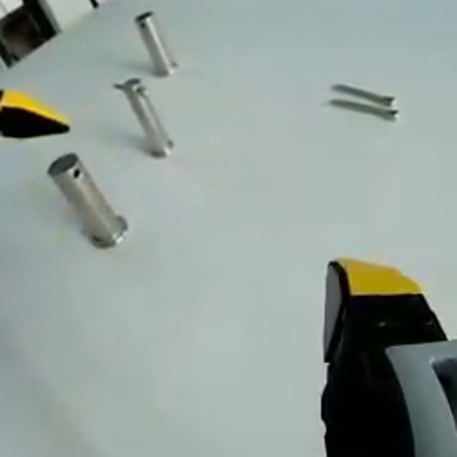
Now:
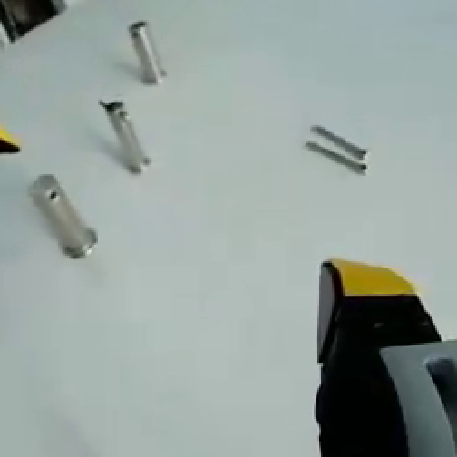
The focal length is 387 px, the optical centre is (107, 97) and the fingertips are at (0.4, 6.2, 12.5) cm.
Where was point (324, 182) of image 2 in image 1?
[352, 135]
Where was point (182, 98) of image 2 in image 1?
[197, 83]
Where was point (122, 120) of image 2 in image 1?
[141, 97]
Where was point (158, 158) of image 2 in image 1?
[181, 143]
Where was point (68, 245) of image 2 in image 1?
[95, 235]
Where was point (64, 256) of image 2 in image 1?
[92, 247]
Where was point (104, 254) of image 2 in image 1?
[134, 242]
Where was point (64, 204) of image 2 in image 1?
[90, 187]
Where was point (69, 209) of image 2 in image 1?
[96, 188]
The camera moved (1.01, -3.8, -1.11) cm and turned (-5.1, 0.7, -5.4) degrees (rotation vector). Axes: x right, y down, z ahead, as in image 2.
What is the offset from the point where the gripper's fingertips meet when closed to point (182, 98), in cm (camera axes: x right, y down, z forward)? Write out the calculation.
Match in image 1: (197, 83)
Lens distortion: small
Without the rotation = (197, 83) rotated by (5.1, -0.7, 5.4) degrees = (195, 57)
Disparity in y = 57 − 98 = -41 px
Pixels from centre = 57 − 97 = -40 px
Depth = (focal length × move down − pixels from centre × move ahead) ÷ disparity = (387 × (-3.8) − (-40) × (-1.11)) ÷ (-41) = (-1470.6 − 44.4) ÷ (-41) = -1515 ÷ (-41) = 37.0 cm
Right of the camera = (x − centre x) × depth ÷ focal length = (182 − 107) × 37.0 ÷ 387 = 7.2 cm
Down from the camera = (y − centre y) × depth ÷ focal length = (98 − 97) × 37.0 ÷ 387 = 0.1 cm
From the fingertips = (right, down, depth) − fingertips = (7.2, 0.1, 37.0) − (0.4, 6.2, 12.5) = (6.8, -6.1, 24.5) cm
Between the fingers? no
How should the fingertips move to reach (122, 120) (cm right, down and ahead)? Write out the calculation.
Match in image 1: (141, 97)
Lens distortion: small
Without the rotation = (141, 97) rotated by (5.1, -0.7, 5.4) degrees = (138, 66)
Disparity in y = 66 − 120 = -54 px
Pixels from centre = 66 − 97 = -31 px
Depth = (focal length × move down − pixels from centre × move ahead) ÷ disparity = (387 × (-3.8) − (-31) × (-1.11)) ÷ (-54) = (-1470.6 − 34.41) ÷ (-54) = -1505.01 ÷ (-54) = 27.9 cm
Right of the camera = (x − centre x) × depth ÷ focal length = (122 − 107) × 27.9 ÷ 387 = 1.1 cm
Down from the camera = (y − centre y) × depth ÷ focal length = (120 − 97) × 27.9 ÷ 387 = 1.7 cm
From the fingertips = (right, down, depth) − fingertips = (1.1, 1.7, 27.9) − (0.4, 6.2, 12.5) = (0.7, -4.5, 15.4) cm
Between the fingers? no
